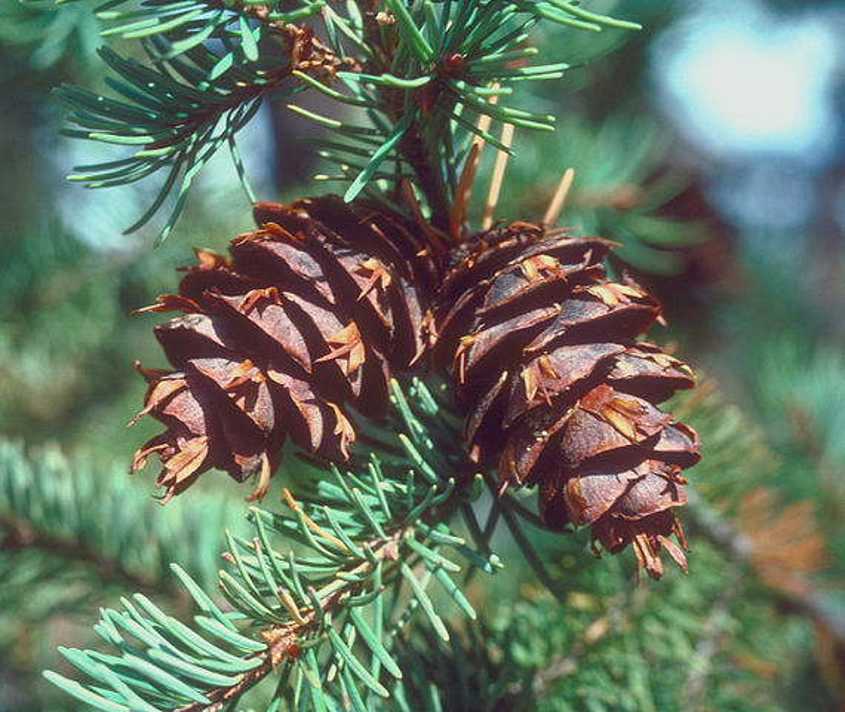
1. Width of the douglas fir cone at (568, 386) please. Roughly is fine. Don't use digits.
Four centimetres
2. What's the biggest dimension of the douglas fir cone at (568, 386)? Roughly is fine. Don't use digits.
Six centimetres
3. Distance of the douglas fir cone at (568, 386) from the lens? Roughly is fine. Don't use digits.
Eighteen centimetres
